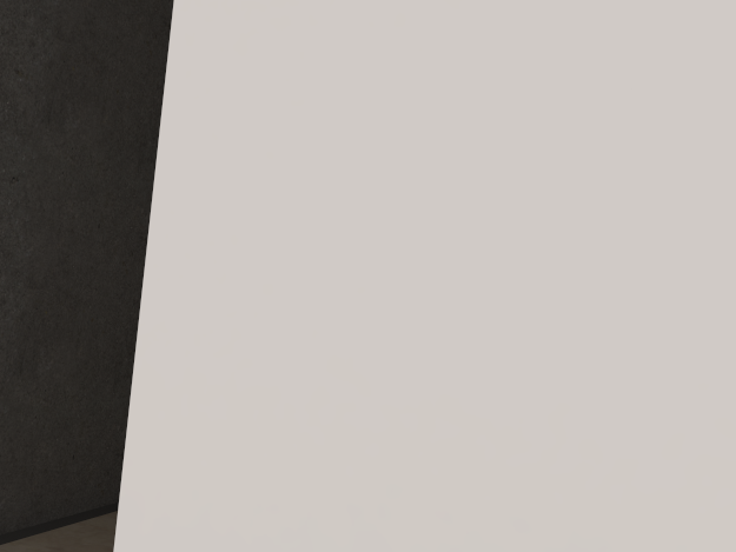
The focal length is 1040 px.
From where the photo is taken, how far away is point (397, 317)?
1639 mm

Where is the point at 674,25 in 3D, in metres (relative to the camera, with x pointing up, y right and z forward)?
(0.37, 0.45, 1.49)

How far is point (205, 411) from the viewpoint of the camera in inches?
69.5

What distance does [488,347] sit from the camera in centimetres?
158

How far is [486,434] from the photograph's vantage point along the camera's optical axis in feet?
5.17

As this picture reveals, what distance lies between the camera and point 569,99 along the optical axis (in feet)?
5.07

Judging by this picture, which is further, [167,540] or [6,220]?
[6,220]

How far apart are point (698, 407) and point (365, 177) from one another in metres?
0.62

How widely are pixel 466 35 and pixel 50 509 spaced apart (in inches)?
138

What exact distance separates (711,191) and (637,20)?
28 centimetres

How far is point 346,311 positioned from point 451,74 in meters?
0.41

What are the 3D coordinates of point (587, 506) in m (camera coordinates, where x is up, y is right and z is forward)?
(-0.34, 0.32, 1.51)

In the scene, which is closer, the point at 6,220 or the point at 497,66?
the point at 497,66

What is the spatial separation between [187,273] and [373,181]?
1.20ft

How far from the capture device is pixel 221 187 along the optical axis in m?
1.77

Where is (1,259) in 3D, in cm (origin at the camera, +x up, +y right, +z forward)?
(6, -139, 408)

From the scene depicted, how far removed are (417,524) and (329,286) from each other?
397 millimetres

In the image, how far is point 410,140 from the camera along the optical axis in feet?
5.38

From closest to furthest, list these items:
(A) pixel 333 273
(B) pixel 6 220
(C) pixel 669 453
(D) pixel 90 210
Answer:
(C) pixel 669 453, (A) pixel 333 273, (B) pixel 6 220, (D) pixel 90 210

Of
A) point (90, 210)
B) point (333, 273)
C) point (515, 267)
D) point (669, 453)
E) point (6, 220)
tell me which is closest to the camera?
point (669, 453)

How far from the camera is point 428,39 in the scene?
5.37 ft

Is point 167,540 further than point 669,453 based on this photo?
Yes

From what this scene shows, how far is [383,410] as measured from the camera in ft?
5.39
